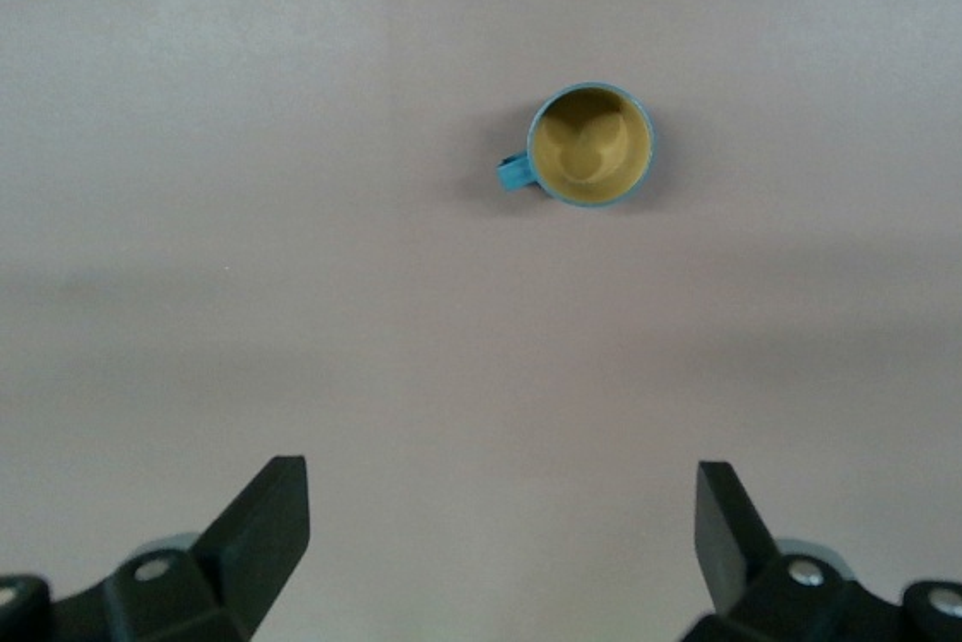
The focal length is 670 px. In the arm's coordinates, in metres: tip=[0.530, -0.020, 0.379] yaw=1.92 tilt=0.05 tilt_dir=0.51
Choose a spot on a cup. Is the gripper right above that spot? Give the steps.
Cup: at (587, 153)
Going straight down, the gripper lands at: (530, 229)
Gap right in the image ≈ 0.047 m
Gap up in the image ≈ 0.062 m
Image right, in the arm's axes = (cos(yaw), sin(yaw)) = (cos(1.92), sin(1.92)) = (-0.342, 0.940)
Image up, in the arm's axes = (-sin(yaw), cos(yaw)) = (-0.940, -0.342)
Move = gap right * image right + gap up * image up = 0.047 * (-0.342, 0.940) + 0.062 * (-0.940, -0.342) = (-0.074, 0.023) m
Goal = tip + move = (0.530, -0.020) + (-0.074, 0.023) = (0.456, 0.003) m
Distance to move = sqrt((-0.074)^2 + 0.023^2) = 0.077 m
Lined up (within 0.02 m)? 0.077 >= 0.02, so no
